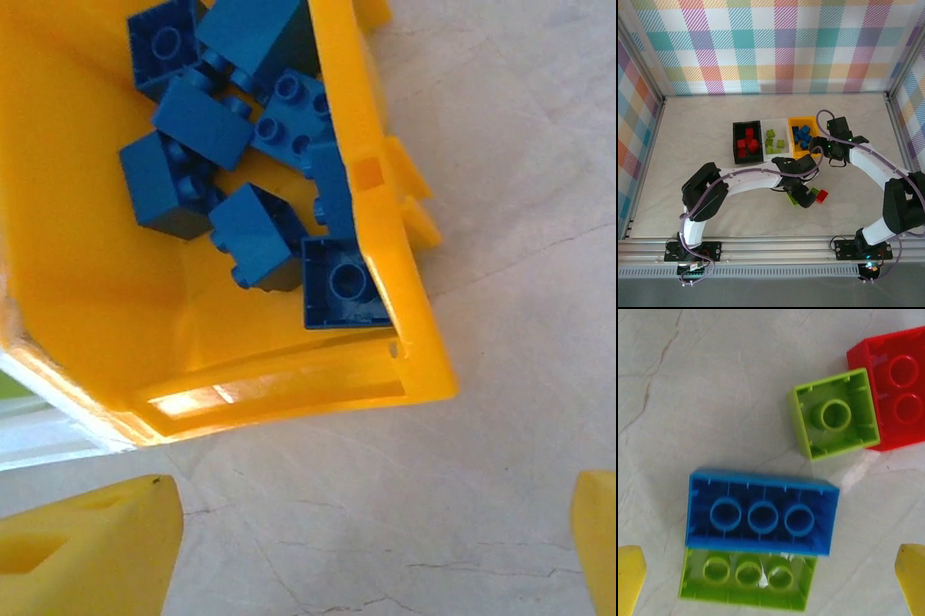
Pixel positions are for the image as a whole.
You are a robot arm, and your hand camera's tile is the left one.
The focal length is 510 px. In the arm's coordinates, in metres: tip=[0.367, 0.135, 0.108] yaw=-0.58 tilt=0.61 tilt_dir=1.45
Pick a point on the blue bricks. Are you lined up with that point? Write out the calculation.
Blue bricks: pixel (257, 231)
Spot straight below the gripper: (451, 426)
Gap right in the image ≈ -0.058 m
Gap up in the image ≈ 0.068 m
Image right, in the arm's axes = (cos(yaw), sin(yaw)) = (cos(-0.58), sin(-0.58)) = (0.836, -0.548)
Image up, in the arm's axes = (-sin(yaw), cos(yaw)) = (0.548, 0.836)
Move = gap right * image right + gap up * image up = -0.058 * (0.836, -0.548) + 0.068 * (0.548, 0.836) = (-0.011, 0.089) m
Goal = tip + move = (0.367, 0.135) + (-0.011, 0.089) = (0.356, 0.224) m
Length of the move = sqrt((-0.011)^2 + 0.089^2) = 0.090 m
Lined up (within 0.02 m)? 0.090 >= 0.02, so no
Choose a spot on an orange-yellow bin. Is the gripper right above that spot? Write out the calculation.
Orange-yellow bin: pixel (385, 257)
Spot straight below the gripper: (451, 426)
Gap right in the image ≈ -0.002 m
Gap up in the image ≈ 0.049 m
Image right, in the arm's axes = (cos(yaw), sin(yaw)) = (cos(-0.58), sin(-0.58)) = (0.836, -0.548)
Image up, in the arm's axes = (-sin(yaw), cos(yaw)) = (0.548, 0.836)
Move = gap right * image right + gap up * image up = -0.002 * (0.836, -0.548) + 0.049 * (0.548, 0.836) = (0.025, 0.042) m
Goal = tip + move = (0.367, 0.135) + (0.025, 0.042) = (0.392, 0.177) m
Length of the move = sqrt(0.025^2 + 0.042^2) = 0.049 m
Lined up (within 0.02 m)? 0.049 >= 0.02, so no
